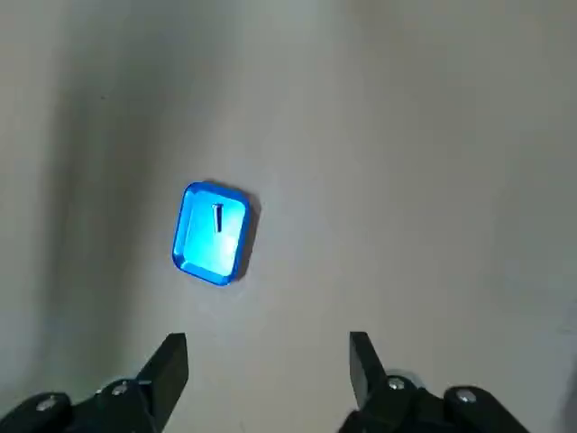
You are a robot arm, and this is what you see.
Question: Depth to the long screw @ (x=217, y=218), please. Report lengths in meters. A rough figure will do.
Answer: approx. 0.40 m

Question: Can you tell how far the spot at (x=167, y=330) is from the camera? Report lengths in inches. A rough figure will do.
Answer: approx. 17 in

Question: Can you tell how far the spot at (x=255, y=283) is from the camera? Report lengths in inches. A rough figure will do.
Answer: approx. 15 in

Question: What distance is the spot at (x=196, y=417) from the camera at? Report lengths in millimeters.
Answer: approx. 423 mm

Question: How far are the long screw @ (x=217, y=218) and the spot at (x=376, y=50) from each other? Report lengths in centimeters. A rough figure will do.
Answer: approx. 24 cm

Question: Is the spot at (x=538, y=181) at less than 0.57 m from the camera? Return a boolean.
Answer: true

